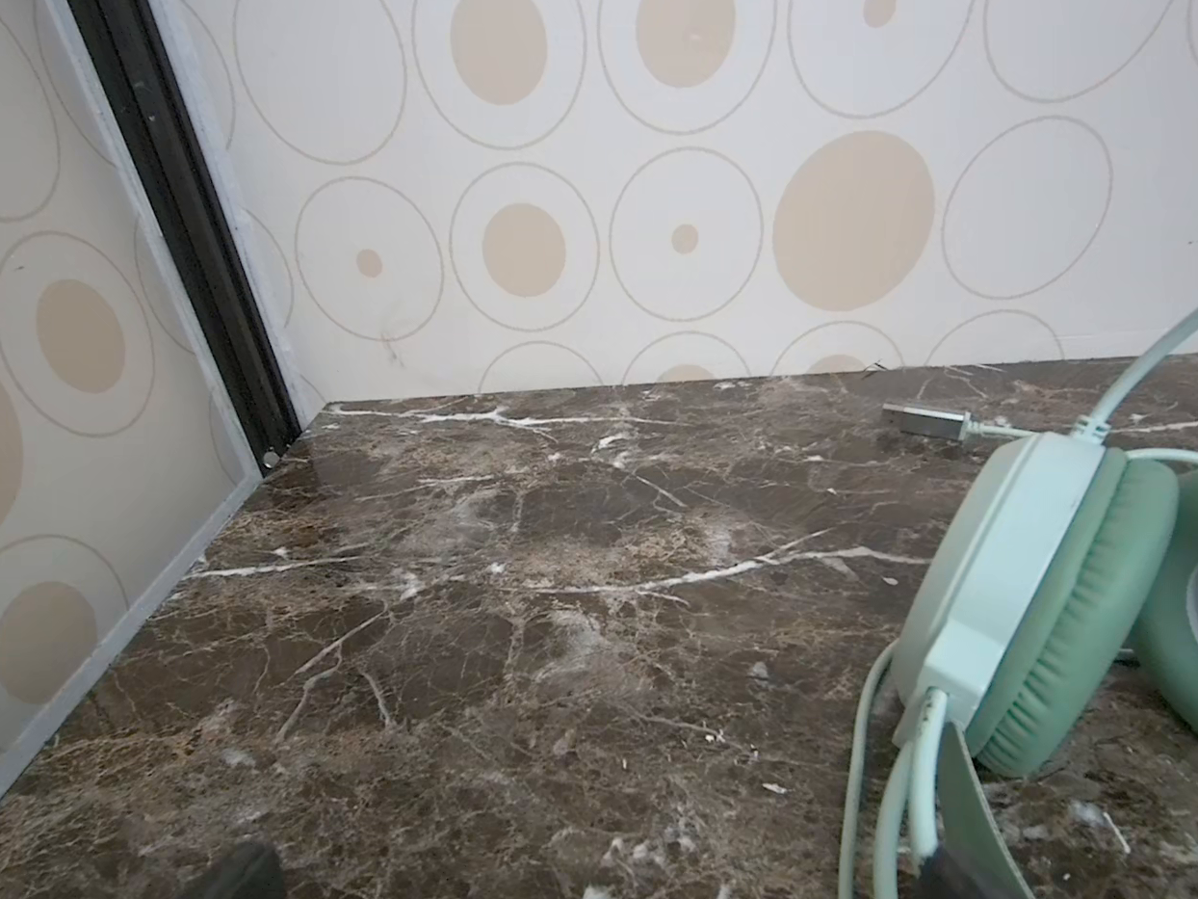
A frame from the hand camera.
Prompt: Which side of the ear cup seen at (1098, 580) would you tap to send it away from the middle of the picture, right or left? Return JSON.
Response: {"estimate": "left"}

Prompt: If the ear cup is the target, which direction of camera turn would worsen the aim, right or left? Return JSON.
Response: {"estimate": "left"}

